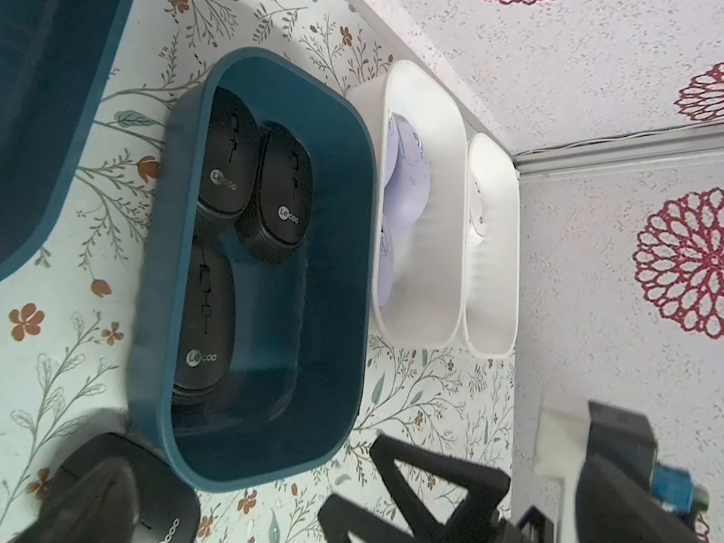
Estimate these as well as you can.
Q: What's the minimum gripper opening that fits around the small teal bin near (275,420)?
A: About 16.2 cm
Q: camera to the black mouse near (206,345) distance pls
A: About 28.3 cm
